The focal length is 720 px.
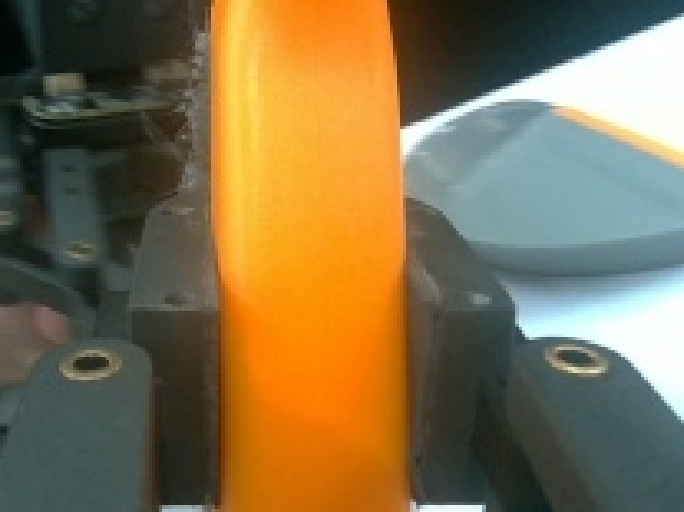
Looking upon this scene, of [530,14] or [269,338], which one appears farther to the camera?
[530,14]

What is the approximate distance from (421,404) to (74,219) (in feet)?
0.365

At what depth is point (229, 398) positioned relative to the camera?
8.1 centimetres

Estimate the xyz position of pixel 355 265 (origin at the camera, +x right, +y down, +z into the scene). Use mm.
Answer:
(1, 1, 80)

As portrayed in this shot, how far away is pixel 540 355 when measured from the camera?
0.076m

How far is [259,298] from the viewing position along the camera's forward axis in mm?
78

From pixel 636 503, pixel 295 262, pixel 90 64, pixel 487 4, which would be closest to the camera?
pixel 636 503

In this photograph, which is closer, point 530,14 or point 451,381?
point 451,381

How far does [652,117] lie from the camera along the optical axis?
45.2 cm

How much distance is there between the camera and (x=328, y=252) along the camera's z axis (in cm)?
7.8

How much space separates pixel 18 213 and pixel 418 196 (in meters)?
0.280

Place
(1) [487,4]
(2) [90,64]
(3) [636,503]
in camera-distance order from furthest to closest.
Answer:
(1) [487,4] > (2) [90,64] > (3) [636,503]

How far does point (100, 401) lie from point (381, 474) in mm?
34

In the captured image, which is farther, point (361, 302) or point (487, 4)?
point (487, 4)

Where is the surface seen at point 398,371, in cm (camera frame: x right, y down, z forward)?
(0.6, 1.3, 8.4)

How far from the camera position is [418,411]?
0.272ft

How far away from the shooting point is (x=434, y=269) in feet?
0.281

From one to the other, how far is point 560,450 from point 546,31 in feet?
3.915

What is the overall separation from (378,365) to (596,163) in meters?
0.366

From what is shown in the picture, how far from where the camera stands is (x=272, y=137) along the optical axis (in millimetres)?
75

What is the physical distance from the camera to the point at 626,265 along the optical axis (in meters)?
0.339

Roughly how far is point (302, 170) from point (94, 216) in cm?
10.4

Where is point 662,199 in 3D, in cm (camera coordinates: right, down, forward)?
(15.4, -2.7, 37.6)
